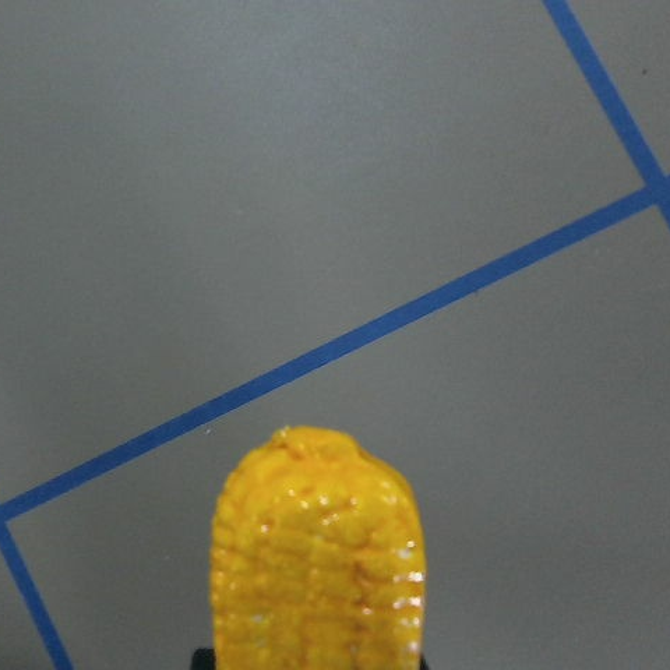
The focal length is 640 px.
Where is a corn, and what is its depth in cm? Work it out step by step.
Position in the image: (320, 566)
Edge pixels: (212, 548), (423, 548)
Span in pixels = 423 - 212 = 211 px
Real span ≈ 4.3 cm
Distance from the camera = focal length · real span / span in pixels = 640 · 4.3 / 211 = 13.0 cm
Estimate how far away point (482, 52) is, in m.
0.336
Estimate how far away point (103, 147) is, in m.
0.359
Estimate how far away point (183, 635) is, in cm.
34.9
